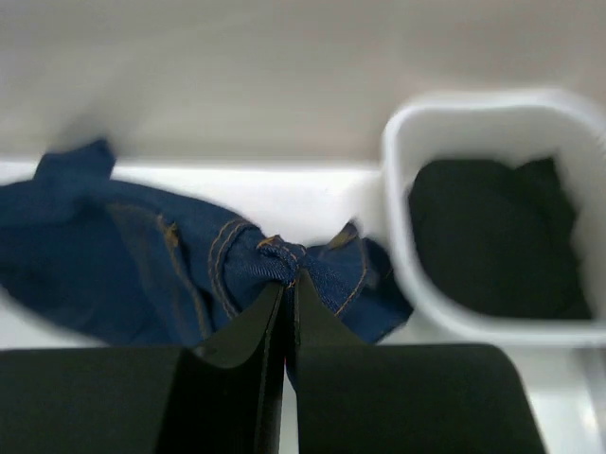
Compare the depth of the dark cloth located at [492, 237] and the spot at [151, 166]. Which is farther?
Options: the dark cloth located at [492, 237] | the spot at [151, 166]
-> the spot at [151, 166]
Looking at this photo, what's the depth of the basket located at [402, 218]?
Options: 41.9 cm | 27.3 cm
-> 41.9 cm
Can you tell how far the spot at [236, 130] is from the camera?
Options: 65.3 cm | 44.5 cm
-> 65.3 cm
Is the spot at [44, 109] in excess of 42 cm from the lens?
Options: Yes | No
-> Yes
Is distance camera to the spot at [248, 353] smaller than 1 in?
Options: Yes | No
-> No
